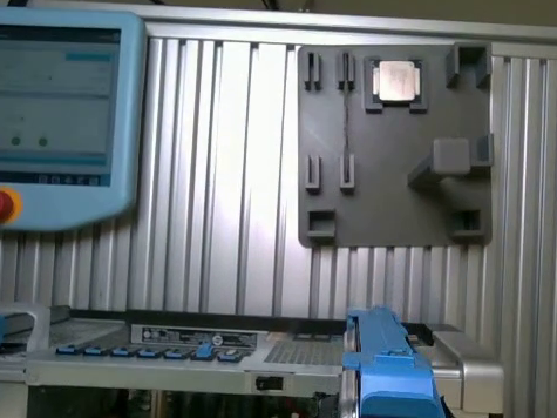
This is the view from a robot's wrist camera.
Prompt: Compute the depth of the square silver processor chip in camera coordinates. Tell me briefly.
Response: Around 48.1cm.

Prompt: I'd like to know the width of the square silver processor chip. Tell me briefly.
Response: 4.9cm, roughly.

